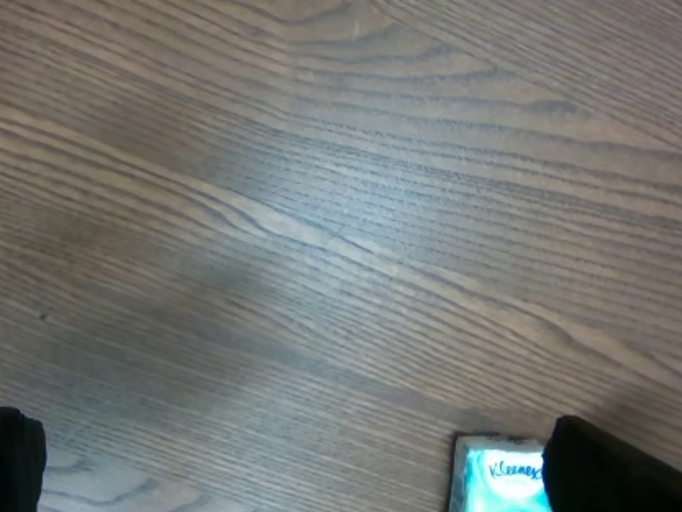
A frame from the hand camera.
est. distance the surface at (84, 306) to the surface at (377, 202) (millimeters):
169
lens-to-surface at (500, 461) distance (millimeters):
301
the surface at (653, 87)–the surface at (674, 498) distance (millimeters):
333
